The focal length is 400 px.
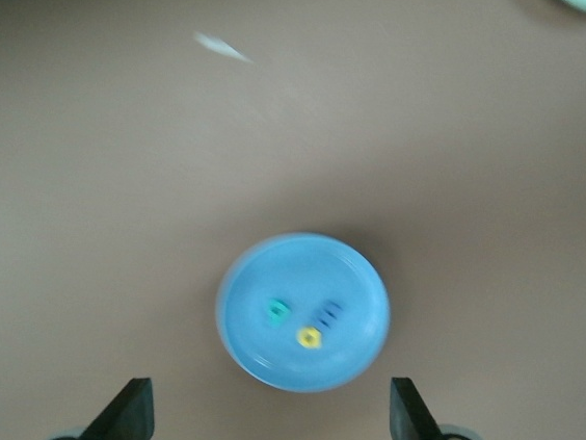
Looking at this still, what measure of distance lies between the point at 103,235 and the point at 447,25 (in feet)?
1.489

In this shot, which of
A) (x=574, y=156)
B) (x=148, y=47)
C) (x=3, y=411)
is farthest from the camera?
(x=3, y=411)

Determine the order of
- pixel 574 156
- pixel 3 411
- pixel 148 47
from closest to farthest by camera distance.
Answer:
pixel 148 47 → pixel 574 156 → pixel 3 411

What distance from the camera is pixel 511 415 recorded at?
1.732 ft

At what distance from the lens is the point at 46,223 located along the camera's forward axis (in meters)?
0.468

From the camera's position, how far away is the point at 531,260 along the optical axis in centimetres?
49.0

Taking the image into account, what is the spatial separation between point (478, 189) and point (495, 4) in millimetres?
200

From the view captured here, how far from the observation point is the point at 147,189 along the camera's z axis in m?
0.464

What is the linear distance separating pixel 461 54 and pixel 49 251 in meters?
0.523

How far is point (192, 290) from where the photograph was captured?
487mm

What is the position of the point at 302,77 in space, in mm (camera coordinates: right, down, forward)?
(11, -156, 447)

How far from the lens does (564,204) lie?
478 mm

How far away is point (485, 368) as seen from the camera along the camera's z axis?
0.514 meters

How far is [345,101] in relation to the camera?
45.2 cm

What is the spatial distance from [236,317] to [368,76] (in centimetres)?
31.6

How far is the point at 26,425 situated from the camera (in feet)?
1.686

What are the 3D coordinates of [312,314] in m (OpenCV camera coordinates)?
(0.024, 0.116, 0.490)

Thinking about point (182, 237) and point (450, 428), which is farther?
point (450, 428)

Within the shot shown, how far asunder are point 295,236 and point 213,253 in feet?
0.340

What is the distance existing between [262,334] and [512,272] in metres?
0.320

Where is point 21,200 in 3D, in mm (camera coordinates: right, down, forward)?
(-312, -22, 463)

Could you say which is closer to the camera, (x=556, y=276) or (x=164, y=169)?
(x=164, y=169)
